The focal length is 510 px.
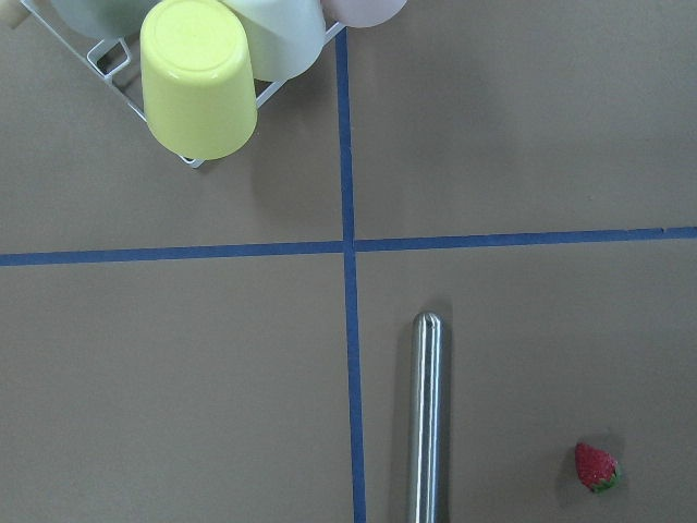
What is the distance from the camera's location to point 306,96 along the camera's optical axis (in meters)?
0.44

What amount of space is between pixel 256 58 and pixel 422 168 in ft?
0.55

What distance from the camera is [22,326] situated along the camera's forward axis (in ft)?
1.39

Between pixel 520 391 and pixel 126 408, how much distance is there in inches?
12.76

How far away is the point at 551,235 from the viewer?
1.401 feet

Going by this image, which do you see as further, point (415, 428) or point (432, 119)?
point (432, 119)

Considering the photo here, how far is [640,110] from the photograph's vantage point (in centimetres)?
43.5

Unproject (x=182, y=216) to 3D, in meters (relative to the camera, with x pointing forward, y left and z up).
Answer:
(0.429, 0.141, 0.041)

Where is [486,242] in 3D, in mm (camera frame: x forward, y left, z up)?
(427, -116, 19)

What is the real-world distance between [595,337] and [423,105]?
243mm

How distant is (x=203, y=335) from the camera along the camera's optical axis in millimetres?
422

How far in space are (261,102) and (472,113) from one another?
0.591 feet

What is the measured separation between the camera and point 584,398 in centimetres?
41.7

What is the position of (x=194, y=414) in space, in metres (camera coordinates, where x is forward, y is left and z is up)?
(0.417, 0.127, -0.123)

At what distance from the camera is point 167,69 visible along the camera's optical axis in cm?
27.4

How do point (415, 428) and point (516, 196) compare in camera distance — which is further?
point (516, 196)

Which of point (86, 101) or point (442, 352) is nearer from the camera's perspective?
point (442, 352)

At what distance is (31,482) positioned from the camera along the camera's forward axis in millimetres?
413

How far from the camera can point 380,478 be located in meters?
0.41

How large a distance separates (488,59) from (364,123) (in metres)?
0.12

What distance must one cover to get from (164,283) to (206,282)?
35 millimetres
